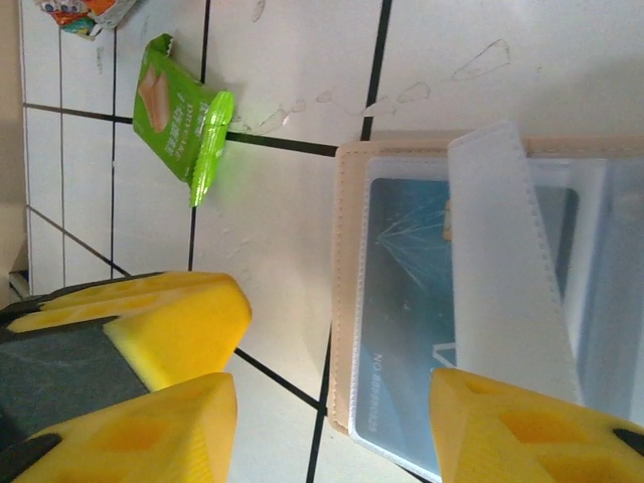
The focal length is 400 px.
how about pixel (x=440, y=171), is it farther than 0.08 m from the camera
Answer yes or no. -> yes
